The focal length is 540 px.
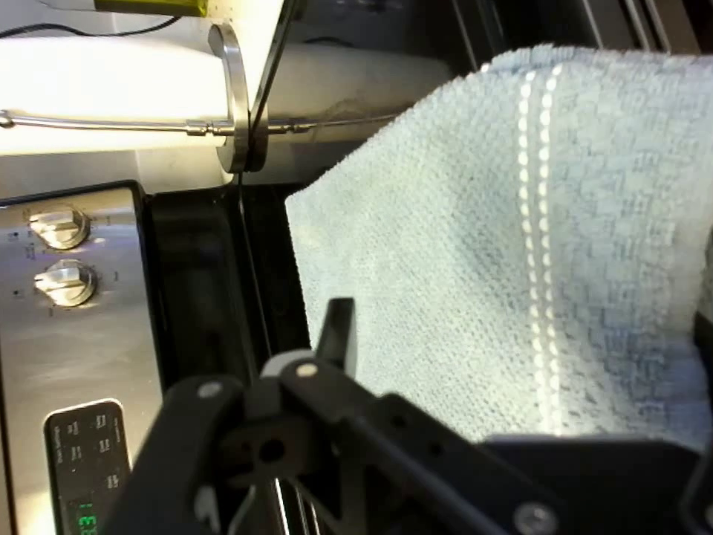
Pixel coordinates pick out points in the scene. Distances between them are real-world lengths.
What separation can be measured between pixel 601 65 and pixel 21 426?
648 millimetres

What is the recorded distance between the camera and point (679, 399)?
0.140m

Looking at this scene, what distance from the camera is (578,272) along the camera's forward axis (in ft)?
0.543

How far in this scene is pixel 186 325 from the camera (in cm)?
68.9

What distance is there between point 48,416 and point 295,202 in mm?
396

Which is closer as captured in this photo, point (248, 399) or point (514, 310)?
point (248, 399)

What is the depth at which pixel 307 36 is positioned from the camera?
1.311ft

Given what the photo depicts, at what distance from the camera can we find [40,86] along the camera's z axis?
0.552 metres

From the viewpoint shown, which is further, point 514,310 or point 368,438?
point 514,310

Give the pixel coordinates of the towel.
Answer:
[447,222]

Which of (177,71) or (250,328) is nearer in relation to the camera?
(177,71)

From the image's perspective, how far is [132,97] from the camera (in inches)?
22.74

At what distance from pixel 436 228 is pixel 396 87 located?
92 mm

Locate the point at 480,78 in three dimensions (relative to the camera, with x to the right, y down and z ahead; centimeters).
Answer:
(4.5, -6.8, 19.4)

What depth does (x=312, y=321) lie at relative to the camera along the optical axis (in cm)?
42.8

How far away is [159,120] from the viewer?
58.7 cm

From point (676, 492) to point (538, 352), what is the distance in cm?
10.0

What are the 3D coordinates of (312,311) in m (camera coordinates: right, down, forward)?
(-0.033, 0.034, 0.425)
